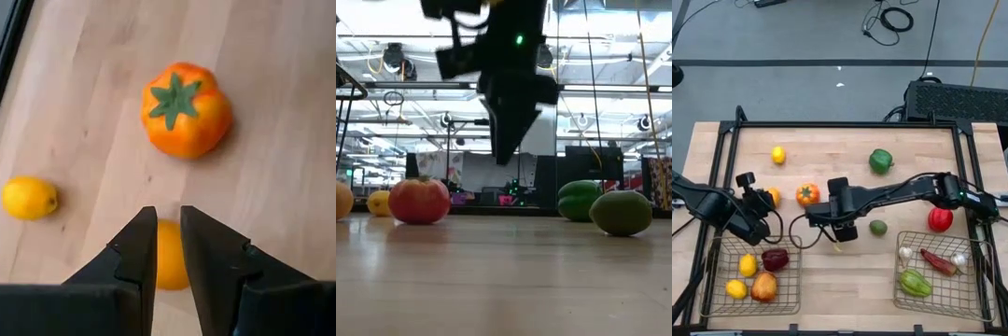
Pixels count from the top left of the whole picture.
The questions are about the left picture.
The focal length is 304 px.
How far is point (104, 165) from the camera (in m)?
0.336
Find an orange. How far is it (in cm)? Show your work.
Pixel: (169, 257)
Edges: (172, 220), (172, 289)
Apparent size = 289 − 220 = 69 px
Actual size ≈ 5.5 cm
Distance = focal length × actual size / apparent size = 304 × 5.5 / 69 = 24.2 cm
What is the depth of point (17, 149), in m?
0.405
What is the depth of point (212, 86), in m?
0.243
